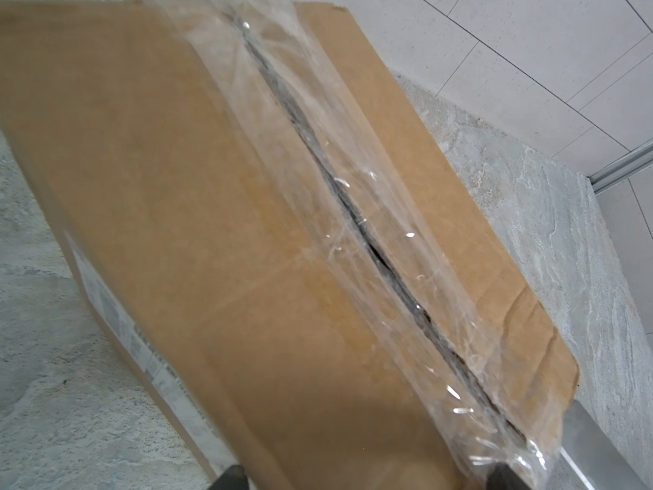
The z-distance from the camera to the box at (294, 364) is 9.2 cm.
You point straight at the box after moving 1.9 cm left and 2.9 cm up.
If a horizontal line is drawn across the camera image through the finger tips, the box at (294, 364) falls above it.
